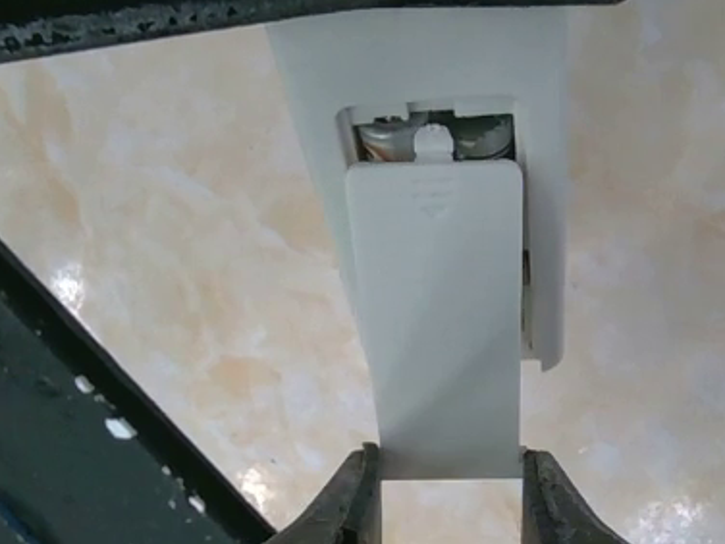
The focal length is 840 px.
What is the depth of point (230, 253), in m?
0.246
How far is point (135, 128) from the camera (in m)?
0.243
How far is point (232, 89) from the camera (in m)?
0.233
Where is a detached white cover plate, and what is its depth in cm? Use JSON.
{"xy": [434, 213], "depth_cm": 11.8}
